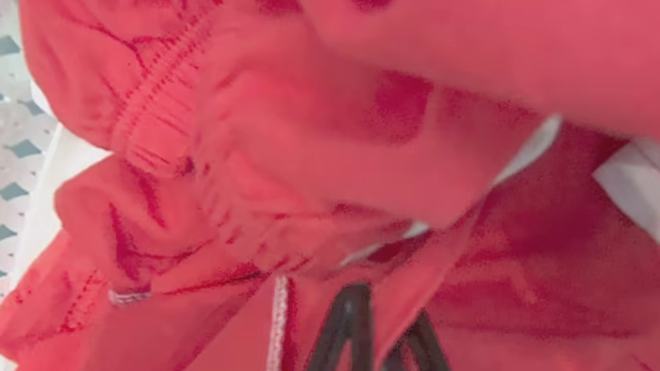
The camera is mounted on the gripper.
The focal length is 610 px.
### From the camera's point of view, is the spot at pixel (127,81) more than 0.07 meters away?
yes

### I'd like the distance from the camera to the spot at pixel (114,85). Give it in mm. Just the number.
142

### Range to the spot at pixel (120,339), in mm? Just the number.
153

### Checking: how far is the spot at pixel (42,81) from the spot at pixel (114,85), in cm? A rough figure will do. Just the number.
2

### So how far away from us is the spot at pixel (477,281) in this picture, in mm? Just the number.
124

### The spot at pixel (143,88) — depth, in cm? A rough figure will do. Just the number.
14

